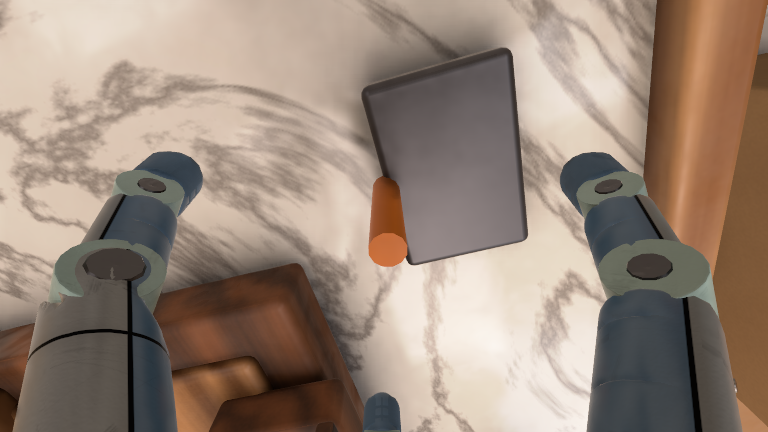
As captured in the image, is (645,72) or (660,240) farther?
(645,72)

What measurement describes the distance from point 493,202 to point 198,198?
0.711 feet

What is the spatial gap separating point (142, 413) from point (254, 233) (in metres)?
0.226

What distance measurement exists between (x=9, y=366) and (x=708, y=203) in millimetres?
518

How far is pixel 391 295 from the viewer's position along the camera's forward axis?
11.42 inches

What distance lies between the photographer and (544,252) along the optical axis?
0.272m

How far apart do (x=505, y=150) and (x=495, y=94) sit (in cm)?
3.5

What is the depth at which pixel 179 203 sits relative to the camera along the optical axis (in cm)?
9.4

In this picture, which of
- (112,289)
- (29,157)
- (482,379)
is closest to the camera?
(112,289)

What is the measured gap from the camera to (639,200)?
3.25 inches

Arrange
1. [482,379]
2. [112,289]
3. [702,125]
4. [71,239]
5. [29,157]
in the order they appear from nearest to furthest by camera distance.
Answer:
1. [112,289]
2. [702,125]
3. [29,157]
4. [71,239]
5. [482,379]

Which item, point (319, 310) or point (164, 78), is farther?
point (319, 310)

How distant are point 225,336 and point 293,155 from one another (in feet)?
0.457

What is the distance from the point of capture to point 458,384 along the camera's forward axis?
0.340 m

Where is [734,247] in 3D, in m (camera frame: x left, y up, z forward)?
(-0.888, -0.080, 0.832)

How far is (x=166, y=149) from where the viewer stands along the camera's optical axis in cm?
23.4

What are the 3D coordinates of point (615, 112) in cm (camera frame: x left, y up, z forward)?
(-15.8, 7.1, 22.4)

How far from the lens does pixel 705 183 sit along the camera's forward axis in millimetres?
215

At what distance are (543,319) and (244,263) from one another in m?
0.271

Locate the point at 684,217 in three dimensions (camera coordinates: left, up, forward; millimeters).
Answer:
(-206, -1, 225)

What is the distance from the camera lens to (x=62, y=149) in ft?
0.766

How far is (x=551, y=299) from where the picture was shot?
29.3cm
